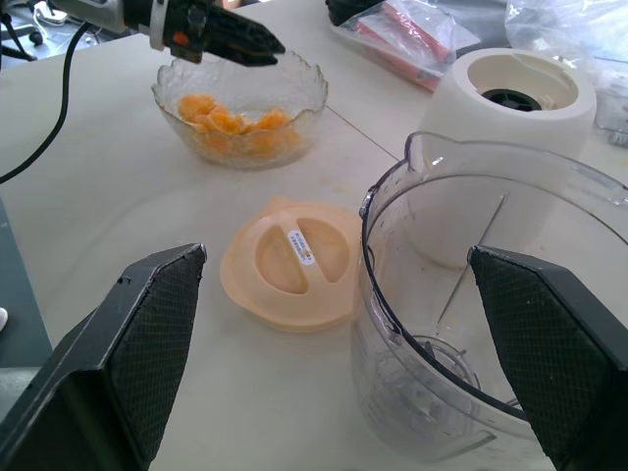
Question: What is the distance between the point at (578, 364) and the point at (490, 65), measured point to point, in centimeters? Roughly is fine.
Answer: 30

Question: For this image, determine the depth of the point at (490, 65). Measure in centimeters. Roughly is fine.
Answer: 30

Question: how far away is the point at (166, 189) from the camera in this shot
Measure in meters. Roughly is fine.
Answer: 0.40

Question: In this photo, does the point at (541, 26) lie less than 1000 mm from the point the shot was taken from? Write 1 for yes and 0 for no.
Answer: 1

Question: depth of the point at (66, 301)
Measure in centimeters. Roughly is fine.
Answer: 32

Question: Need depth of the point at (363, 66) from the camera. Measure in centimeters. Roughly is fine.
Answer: 56

